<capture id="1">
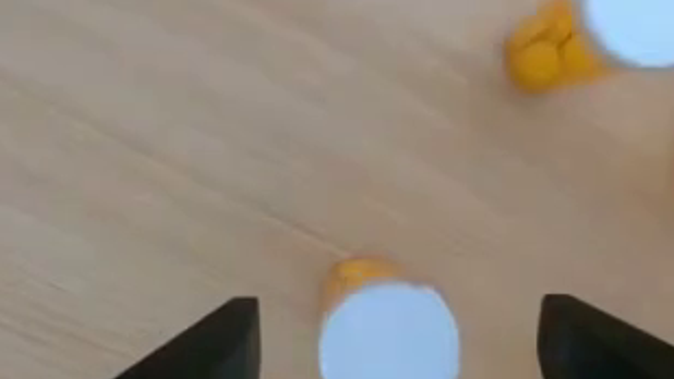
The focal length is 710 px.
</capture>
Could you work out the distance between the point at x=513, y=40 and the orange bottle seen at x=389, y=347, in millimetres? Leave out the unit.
94
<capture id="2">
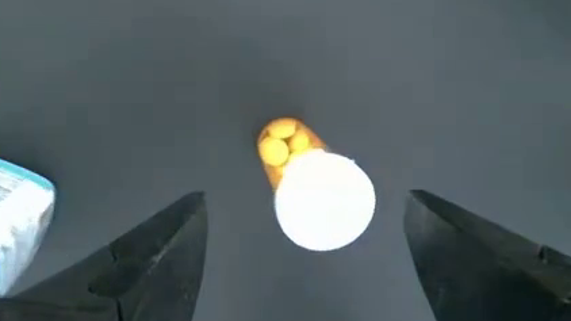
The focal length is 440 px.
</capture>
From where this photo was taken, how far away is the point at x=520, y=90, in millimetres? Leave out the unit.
192
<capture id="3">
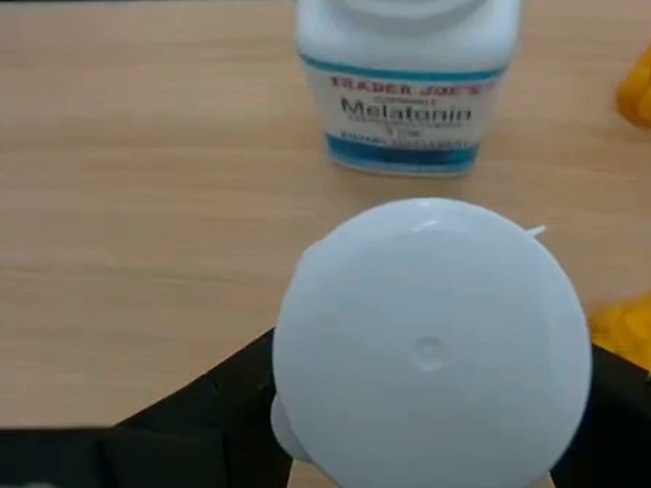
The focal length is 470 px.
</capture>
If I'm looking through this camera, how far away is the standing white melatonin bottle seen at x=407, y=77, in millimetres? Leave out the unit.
101
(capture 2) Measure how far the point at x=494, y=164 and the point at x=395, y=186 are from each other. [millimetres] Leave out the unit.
48
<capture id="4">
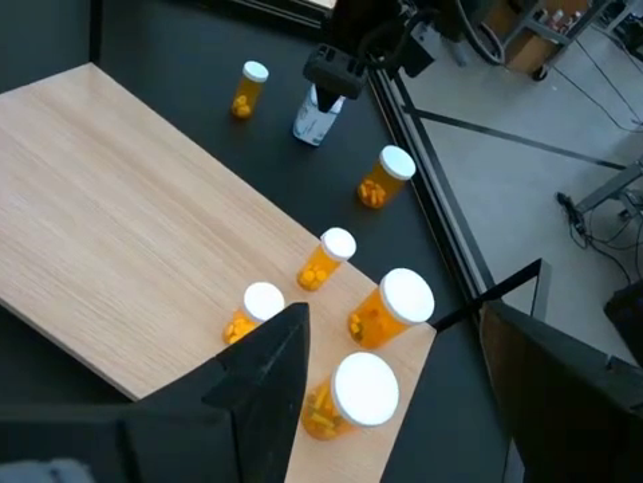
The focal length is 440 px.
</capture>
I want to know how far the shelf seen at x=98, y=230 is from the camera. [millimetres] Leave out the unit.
321
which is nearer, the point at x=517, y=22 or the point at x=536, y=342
point at x=536, y=342
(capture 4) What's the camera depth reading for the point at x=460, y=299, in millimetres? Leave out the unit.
505
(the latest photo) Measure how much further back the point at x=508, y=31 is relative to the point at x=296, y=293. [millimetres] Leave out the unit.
2966
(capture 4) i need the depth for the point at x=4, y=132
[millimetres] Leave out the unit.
333
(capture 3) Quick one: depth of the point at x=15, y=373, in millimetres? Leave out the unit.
155
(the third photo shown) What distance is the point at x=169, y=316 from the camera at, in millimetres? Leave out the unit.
152
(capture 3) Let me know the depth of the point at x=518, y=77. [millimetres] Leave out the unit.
158
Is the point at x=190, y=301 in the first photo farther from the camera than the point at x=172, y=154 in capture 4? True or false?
False.
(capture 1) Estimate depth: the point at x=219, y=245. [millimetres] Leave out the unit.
189
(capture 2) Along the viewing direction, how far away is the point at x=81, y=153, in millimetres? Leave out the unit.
165
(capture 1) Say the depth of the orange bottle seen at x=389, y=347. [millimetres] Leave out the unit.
129
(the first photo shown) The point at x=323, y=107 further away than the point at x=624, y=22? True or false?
True.
